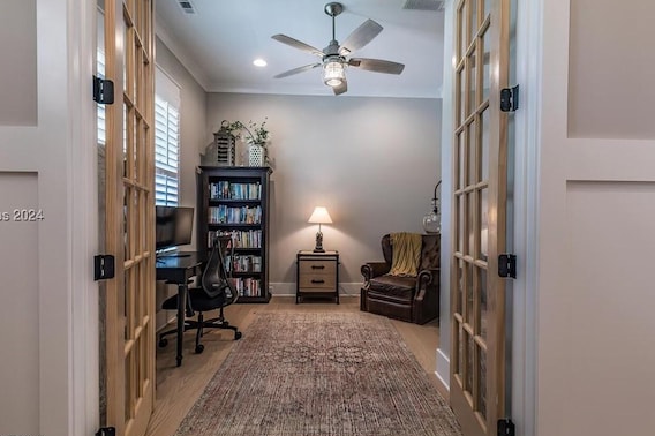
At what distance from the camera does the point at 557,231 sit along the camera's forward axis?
1.15 metres

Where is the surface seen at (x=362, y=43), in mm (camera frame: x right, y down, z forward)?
(277, -1383, 2643)

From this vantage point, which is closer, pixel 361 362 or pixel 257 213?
pixel 361 362

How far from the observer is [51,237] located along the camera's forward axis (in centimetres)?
106

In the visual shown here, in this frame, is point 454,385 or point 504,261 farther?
point 454,385

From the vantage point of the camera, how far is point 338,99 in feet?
15.6

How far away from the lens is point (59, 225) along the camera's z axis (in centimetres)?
106

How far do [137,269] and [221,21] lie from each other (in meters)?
2.52

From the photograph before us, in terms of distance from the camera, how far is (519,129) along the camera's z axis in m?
1.22

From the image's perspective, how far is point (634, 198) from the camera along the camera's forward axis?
3.89ft

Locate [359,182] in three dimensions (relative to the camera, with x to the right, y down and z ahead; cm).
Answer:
(45, -50, 476)

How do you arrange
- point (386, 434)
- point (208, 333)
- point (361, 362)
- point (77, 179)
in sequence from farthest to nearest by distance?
point (208, 333)
point (361, 362)
point (386, 434)
point (77, 179)

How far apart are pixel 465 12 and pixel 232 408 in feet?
8.21

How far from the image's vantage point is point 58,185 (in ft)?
3.47

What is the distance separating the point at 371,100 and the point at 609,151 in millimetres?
3898

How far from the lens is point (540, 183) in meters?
1.15

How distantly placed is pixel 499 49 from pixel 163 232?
2685 mm

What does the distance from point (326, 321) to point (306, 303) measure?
820mm

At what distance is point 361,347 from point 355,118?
10.4ft

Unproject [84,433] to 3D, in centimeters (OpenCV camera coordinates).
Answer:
(-82, 73, 111)

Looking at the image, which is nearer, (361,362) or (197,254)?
(361,362)

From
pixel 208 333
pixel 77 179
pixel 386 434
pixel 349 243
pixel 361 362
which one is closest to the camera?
pixel 77 179

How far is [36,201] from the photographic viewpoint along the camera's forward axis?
1.07 metres
